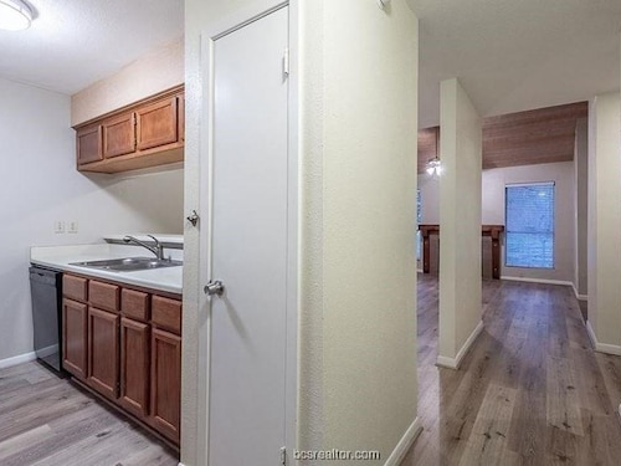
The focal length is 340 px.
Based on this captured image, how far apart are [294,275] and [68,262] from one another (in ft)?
7.85

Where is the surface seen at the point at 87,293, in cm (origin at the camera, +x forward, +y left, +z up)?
(238, 147, -40)

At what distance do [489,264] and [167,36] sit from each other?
6.92 metres

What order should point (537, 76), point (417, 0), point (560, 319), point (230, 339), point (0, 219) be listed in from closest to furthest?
point (230, 339) < point (417, 0) < point (537, 76) < point (0, 219) < point (560, 319)

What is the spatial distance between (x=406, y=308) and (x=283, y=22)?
4.63ft

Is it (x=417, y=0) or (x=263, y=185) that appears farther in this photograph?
(x=417, y=0)

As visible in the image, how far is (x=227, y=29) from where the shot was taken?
142 centimetres

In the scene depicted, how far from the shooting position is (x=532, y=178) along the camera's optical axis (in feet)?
21.3

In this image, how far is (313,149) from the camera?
117 centimetres

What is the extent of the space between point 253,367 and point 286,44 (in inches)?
47.6

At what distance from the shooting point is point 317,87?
116cm

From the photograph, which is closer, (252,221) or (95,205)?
(252,221)

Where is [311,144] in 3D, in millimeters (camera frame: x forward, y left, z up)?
(1175, -6, 304)

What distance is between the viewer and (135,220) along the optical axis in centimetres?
359

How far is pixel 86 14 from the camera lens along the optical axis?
6.71 ft

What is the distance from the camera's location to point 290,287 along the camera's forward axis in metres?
1.22

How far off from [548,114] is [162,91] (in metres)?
4.24

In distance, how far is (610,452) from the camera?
63.5 inches

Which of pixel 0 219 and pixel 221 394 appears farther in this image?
pixel 0 219

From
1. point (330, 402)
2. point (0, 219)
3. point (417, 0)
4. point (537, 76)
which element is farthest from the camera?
point (0, 219)

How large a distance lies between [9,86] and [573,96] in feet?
15.7

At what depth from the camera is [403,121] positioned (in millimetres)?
1687

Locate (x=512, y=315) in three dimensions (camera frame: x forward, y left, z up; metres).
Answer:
(4.13, -2.57, -1.04)
